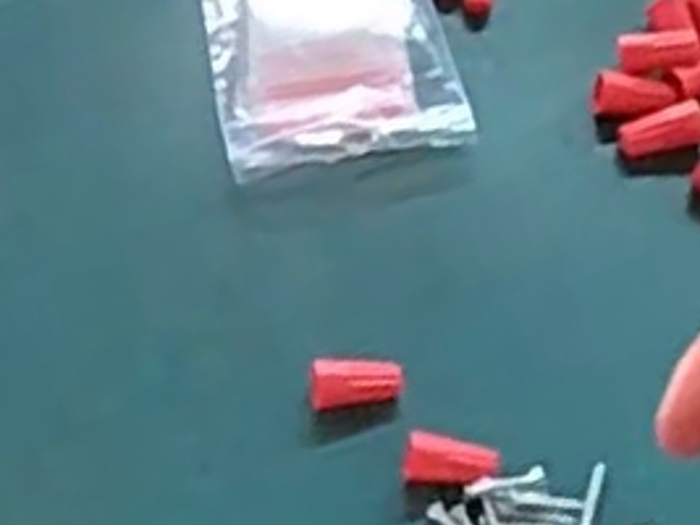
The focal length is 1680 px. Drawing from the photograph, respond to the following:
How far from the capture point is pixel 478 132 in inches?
17.99

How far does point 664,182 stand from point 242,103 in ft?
0.385

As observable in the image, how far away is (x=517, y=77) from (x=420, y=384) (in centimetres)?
9.7

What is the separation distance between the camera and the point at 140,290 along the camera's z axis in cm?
43.9

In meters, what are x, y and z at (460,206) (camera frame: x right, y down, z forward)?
(0.029, -0.015, 0.447)

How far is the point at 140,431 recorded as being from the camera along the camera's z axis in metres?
0.422

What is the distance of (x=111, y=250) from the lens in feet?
1.460

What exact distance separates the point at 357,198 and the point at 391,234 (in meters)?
0.014

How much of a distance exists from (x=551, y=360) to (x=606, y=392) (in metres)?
0.016

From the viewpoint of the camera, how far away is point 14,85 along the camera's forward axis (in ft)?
1.556

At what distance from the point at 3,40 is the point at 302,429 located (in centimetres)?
15.1

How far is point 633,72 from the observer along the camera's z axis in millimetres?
466

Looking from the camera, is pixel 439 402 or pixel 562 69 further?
pixel 562 69

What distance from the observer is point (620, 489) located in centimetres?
41.1

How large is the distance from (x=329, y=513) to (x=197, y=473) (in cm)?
3.4

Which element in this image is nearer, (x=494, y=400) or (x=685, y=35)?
(x=494, y=400)

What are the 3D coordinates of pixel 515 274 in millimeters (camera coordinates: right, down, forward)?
(43, 3, 440)

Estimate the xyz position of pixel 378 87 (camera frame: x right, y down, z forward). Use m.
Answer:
(0.008, -0.048, 0.462)

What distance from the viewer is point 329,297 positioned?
439 millimetres

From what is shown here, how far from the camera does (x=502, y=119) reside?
0.460 meters
